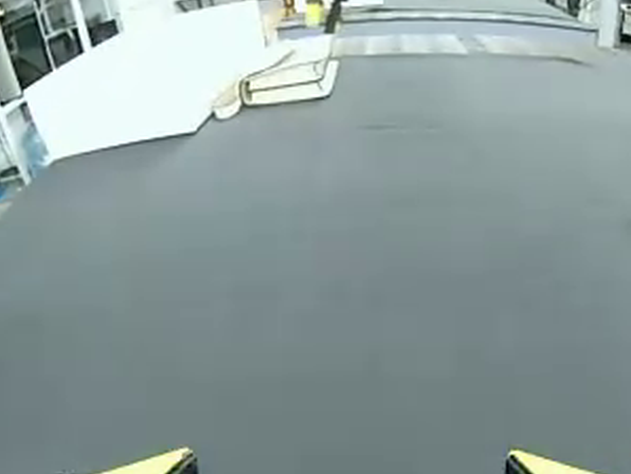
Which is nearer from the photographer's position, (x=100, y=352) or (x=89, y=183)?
(x=100, y=352)

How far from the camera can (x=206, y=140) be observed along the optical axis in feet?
2.04

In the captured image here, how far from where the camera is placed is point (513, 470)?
0.09 metres

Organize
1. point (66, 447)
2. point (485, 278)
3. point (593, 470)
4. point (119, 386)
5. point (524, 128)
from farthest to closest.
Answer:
1. point (524, 128)
2. point (485, 278)
3. point (119, 386)
4. point (66, 447)
5. point (593, 470)

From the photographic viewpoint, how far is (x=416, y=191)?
1.421 ft

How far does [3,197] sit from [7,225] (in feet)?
9.05

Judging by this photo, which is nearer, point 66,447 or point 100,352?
point 66,447

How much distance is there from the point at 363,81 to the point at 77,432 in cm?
67.6

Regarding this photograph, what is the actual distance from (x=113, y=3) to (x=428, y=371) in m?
4.62

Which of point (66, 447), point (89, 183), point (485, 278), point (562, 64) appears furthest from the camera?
point (562, 64)

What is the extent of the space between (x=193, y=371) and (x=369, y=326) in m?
0.13

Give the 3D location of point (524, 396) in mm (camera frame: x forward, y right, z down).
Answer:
(239, 127, 94)

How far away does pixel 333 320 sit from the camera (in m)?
0.31

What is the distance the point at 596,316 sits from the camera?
0.28 metres

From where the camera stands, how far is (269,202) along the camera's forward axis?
1.498ft

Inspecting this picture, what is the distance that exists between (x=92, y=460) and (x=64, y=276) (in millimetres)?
233

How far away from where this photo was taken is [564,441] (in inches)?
8.23

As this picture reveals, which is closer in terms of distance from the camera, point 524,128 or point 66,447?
point 66,447

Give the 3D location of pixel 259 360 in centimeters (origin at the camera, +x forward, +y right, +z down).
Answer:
(29.3, -3.9, 8.3)

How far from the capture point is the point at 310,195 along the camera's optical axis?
0.45 metres

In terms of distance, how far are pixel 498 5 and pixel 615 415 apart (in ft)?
5.40

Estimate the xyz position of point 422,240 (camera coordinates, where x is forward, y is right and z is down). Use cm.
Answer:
(37.2, 9.0, 0.2)

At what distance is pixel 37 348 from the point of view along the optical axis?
0.34 meters
